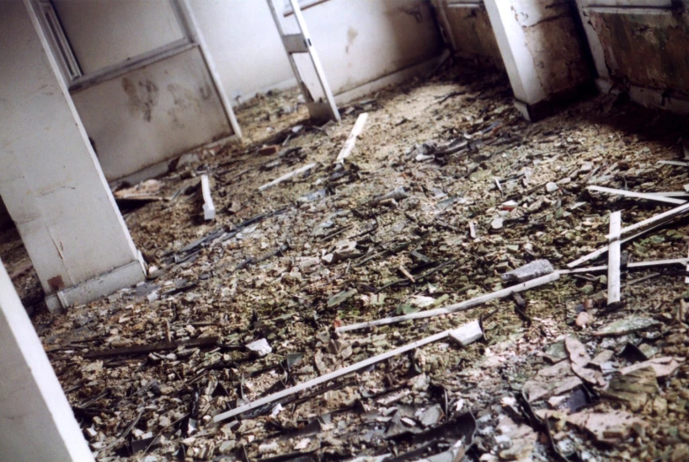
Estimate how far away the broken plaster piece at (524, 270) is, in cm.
349.2
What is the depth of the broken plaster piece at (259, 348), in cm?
378.3
